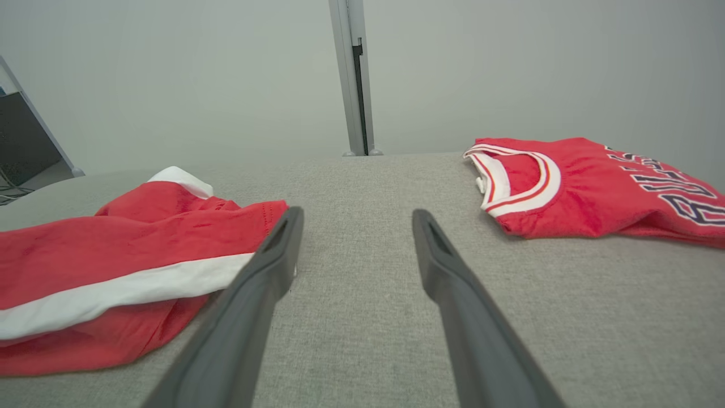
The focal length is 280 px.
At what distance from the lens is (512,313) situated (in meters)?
0.179

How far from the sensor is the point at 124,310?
0.562 feet

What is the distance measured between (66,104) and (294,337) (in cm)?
107.5

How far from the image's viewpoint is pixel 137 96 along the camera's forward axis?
728mm

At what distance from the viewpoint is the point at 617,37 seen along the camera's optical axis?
1.694ft

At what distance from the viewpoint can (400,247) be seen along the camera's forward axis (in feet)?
0.773

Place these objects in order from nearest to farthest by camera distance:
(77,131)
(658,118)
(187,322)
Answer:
(187,322) → (658,118) → (77,131)

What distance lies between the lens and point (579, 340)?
0.530 ft

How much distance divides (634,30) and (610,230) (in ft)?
1.814

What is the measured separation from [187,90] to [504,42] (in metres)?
0.744

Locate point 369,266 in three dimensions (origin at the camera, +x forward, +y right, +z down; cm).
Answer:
(22.2, 0.7, 5.4)

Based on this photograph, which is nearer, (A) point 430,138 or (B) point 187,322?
(B) point 187,322

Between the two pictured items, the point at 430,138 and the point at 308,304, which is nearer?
the point at 308,304

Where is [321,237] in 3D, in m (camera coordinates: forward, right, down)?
(0.257, -0.036, 0.035)

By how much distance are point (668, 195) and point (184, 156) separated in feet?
3.236

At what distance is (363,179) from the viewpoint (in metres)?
0.349

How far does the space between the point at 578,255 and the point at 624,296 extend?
0.040 m

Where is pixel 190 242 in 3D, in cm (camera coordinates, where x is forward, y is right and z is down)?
(19.2, -11.8, 3.0)

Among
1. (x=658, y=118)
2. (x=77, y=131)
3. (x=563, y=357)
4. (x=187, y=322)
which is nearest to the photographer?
(x=563, y=357)

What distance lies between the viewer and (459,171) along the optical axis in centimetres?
34.8

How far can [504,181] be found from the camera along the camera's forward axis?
10.78 inches

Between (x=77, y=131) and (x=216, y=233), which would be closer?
(x=216, y=233)
